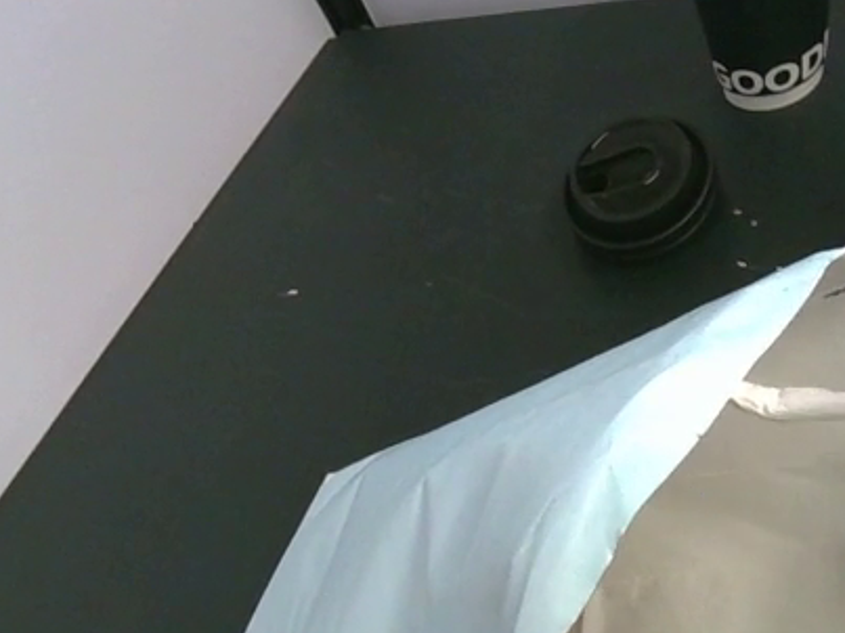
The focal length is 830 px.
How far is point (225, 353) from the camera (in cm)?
57.9
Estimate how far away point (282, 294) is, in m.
0.592
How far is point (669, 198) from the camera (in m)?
0.446
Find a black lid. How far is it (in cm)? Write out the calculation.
Location: (642, 181)
Endpoints: (567, 189), (713, 189)
Size in pixels = 713 − 567 = 146 px
Physical size ≈ 8.2 cm
Depth = focal length × physical size / size in pixels = 830 × 8.2 / 146 = 46.6 cm
